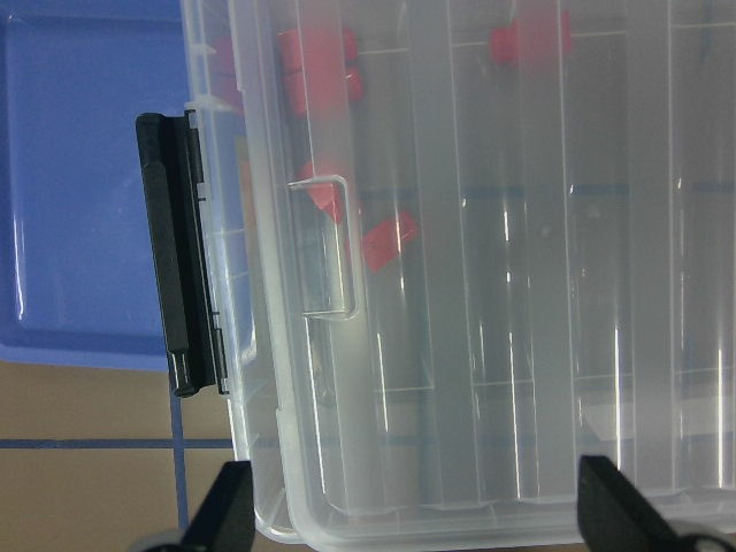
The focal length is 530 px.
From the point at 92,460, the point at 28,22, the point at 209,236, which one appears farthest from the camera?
the point at 92,460

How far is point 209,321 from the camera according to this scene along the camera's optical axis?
327 millimetres

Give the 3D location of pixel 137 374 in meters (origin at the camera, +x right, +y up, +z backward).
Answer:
(-0.222, -0.091, -0.506)

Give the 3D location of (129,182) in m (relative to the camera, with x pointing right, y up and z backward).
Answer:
(-0.216, 0.086, -0.477)

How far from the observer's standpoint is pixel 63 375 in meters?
0.508

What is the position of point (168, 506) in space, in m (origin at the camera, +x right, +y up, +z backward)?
(-0.201, -0.226, -0.527)

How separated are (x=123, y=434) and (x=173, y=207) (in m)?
0.304

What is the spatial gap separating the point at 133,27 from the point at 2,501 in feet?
1.560

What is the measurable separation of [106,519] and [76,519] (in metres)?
0.030

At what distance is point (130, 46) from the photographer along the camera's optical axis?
460 millimetres

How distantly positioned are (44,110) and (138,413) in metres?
0.289

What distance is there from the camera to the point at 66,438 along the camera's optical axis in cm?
51.9

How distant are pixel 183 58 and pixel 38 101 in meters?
0.136

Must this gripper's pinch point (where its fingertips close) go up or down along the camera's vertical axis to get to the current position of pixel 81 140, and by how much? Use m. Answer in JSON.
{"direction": "up", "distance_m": 0.180}

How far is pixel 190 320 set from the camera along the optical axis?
1.062 ft

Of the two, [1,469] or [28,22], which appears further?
[1,469]

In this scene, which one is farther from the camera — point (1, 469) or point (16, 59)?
point (1, 469)

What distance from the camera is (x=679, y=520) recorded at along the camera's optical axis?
27.3 cm

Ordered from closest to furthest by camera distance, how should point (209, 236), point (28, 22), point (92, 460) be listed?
1. point (209, 236)
2. point (28, 22)
3. point (92, 460)

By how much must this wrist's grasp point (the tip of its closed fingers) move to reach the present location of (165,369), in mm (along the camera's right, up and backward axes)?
(-197, -25, -319)

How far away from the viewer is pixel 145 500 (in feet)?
1.729

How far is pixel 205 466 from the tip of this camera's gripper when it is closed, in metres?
0.418

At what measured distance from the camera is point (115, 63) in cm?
46.3

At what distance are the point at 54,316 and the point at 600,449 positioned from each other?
18.57 inches

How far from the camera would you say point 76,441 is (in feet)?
1.702

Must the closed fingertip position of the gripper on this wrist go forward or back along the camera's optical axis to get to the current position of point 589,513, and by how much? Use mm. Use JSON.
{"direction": "back", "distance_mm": 22}

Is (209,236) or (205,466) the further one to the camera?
(205,466)
